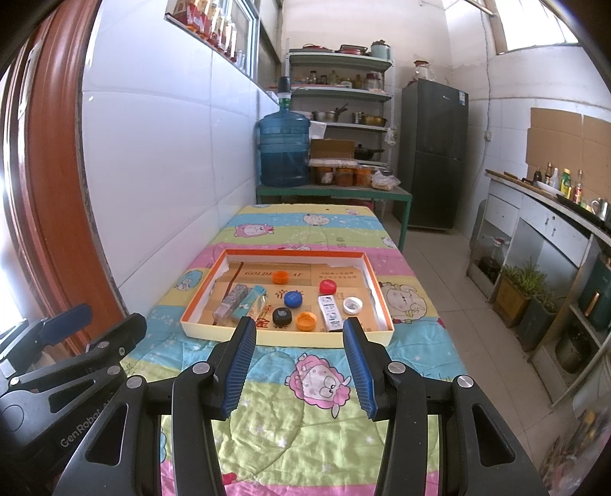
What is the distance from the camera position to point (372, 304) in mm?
383

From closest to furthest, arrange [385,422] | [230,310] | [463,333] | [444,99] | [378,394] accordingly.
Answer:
[378,394] < [385,422] < [230,310] < [463,333] < [444,99]

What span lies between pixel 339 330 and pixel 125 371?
31.8cm

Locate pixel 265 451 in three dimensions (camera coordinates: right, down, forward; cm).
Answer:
(-3.6, 19.2, 17.8)

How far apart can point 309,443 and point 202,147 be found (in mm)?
650

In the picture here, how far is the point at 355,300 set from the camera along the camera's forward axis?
0.377 metres

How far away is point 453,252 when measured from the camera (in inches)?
67.22

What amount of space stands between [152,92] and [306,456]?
57.8cm

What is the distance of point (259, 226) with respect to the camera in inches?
27.32

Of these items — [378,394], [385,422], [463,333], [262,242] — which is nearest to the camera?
[378,394]

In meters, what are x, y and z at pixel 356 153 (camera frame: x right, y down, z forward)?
(0.520, -1.035, 2.051)

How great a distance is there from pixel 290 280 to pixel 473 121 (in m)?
2.458

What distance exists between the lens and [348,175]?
116.0 cm

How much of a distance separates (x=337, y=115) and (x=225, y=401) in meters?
2.339

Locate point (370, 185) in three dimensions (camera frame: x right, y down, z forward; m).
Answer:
(0.369, -0.404, 1.177)

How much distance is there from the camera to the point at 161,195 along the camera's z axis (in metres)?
0.384

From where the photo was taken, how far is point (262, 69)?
145.9cm

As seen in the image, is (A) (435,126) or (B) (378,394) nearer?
(B) (378,394)

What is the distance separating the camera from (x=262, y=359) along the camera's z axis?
0.945 ft

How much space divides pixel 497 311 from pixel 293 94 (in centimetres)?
245.2

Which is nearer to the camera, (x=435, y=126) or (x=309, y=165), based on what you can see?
(x=309, y=165)

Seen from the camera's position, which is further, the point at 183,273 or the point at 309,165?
the point at 309,165

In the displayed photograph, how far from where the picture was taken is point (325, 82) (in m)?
1.838
